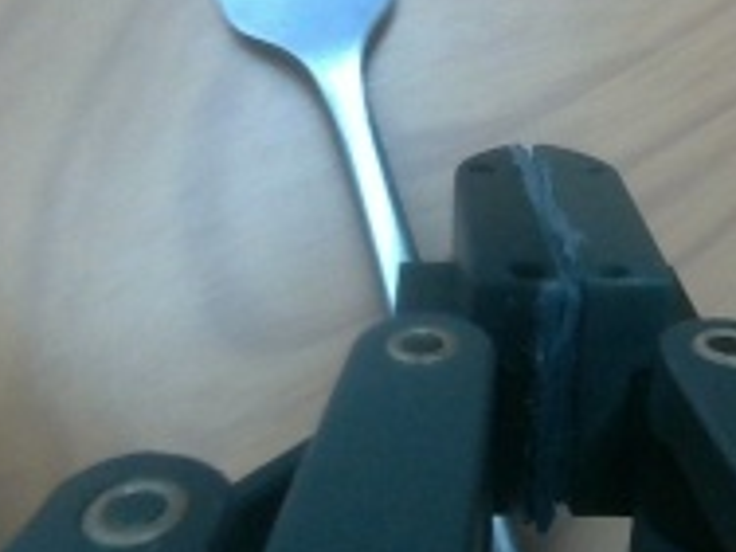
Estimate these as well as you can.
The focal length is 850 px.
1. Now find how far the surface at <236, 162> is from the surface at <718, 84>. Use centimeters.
6.7 cm
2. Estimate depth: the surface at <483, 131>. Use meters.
0.113 m
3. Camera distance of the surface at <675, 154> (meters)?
0.114 m
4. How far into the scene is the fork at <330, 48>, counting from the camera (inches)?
4.4 in
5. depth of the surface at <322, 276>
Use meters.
0.110 m
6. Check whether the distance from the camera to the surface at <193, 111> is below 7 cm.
no
